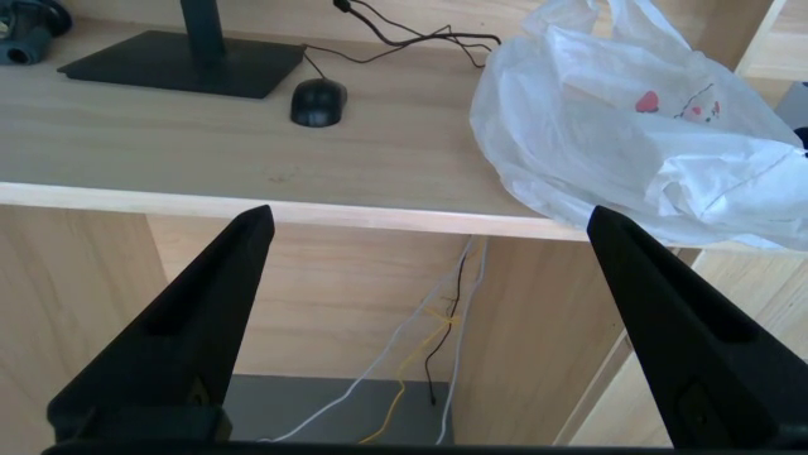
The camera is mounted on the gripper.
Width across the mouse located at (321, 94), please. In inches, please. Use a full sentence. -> A gripper closing on the mouse located at (321, 94) needs an opening of about 2.0 in.
